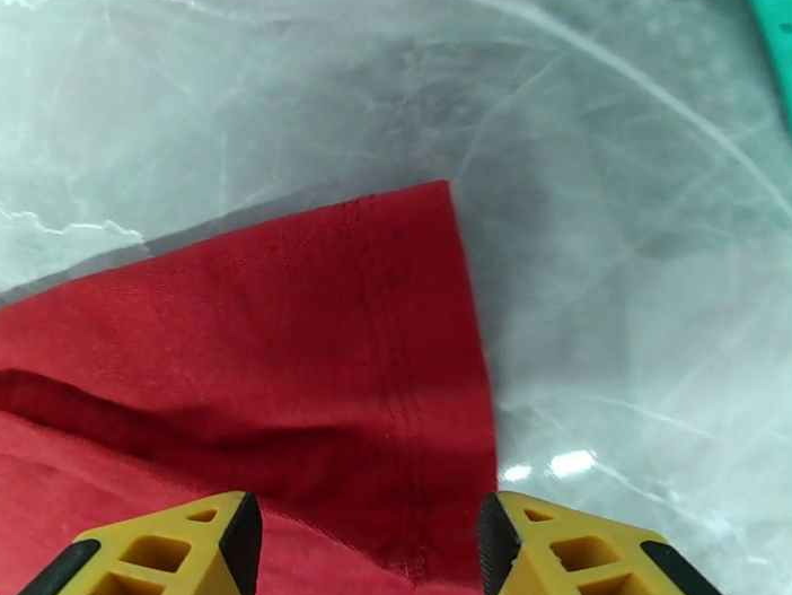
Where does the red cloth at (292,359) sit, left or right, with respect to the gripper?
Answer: left
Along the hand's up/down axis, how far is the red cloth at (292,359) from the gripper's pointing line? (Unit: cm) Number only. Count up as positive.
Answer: 1.1
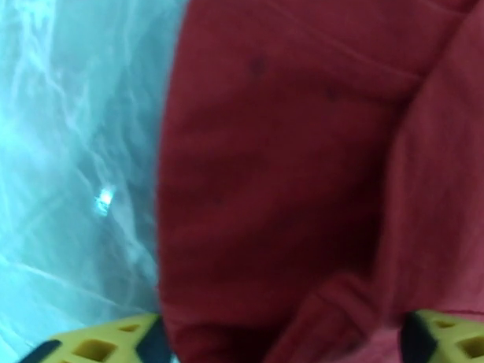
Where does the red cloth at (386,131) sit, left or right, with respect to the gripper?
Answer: right
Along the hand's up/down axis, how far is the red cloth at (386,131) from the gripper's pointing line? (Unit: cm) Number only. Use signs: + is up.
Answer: 5.8
